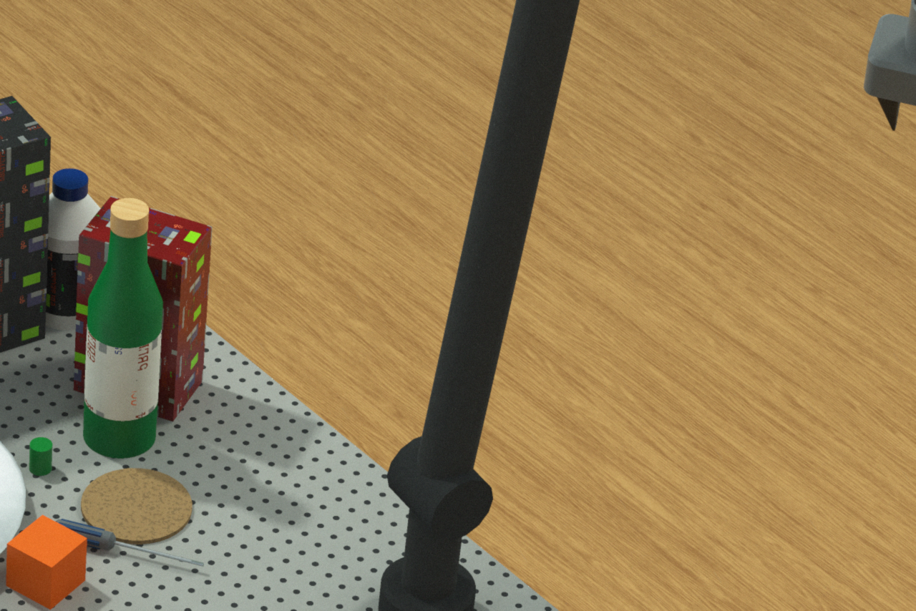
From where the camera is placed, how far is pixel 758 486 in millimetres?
4421

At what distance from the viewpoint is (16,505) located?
2.91 meters

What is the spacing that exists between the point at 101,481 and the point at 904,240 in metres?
2.09

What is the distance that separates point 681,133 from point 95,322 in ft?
7.14

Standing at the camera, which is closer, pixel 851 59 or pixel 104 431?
pixel 104 431

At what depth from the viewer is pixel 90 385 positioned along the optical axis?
2.97 metres

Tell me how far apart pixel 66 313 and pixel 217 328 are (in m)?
1.45

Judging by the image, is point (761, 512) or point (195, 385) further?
point (761, 512)

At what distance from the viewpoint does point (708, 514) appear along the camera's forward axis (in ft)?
14.34

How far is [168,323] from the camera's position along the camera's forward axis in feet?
9.78

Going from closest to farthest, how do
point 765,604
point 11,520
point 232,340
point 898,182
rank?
point 11,520 < point 765,604 < point 232,340 < point 898,182

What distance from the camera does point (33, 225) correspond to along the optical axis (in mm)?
3032

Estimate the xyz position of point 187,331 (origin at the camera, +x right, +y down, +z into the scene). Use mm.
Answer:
(-222, 21, 3008)

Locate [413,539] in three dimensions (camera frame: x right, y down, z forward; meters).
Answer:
(-0.034, 0.180, 2.815)

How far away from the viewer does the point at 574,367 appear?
180.02 inches

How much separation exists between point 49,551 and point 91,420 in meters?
0.18

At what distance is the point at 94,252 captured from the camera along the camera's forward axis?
296.9cm
